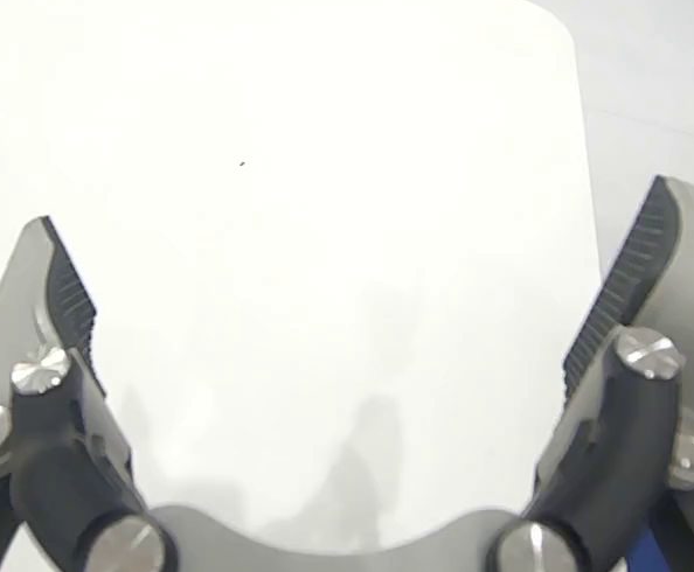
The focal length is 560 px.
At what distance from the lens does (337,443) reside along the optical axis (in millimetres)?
279

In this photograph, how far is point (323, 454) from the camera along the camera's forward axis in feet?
0.90

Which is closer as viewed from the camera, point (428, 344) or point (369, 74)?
point (428, 344)

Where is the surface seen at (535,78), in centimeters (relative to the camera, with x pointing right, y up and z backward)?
(15.4, 16.3, -42.6)

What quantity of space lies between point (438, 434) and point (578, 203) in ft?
0.62

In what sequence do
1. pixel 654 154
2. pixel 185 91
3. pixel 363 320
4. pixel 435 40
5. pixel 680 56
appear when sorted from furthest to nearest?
pixel 680 56 → pixel 654 154 → pixel 435 40 → pixel 185 91 → pixel 363 320

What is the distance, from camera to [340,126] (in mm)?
369

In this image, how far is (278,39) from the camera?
1.306 feet

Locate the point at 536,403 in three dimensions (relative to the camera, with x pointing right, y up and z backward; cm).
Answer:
(10.0, -5.8, -30.6)

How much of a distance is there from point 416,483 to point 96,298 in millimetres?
180

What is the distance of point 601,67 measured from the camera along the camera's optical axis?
1.58 meters

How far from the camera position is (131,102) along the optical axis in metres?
0.35

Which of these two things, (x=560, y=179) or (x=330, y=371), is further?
(x=560, y=179)

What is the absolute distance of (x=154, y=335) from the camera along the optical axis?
0.932 ft

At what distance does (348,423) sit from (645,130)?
5.064ft

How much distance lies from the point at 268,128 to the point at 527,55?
0.760 feet

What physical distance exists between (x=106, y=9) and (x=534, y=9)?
35.9 centimetres

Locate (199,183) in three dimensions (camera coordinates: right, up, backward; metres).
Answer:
(-0.084, 0.061, -0.329)

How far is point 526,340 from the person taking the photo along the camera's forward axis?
12.66 inches

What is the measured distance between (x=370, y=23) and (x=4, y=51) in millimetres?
273

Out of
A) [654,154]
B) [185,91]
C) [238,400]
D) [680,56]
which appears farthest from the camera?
[680,56]

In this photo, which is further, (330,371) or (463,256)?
(463,256)

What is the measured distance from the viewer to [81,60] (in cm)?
35.6
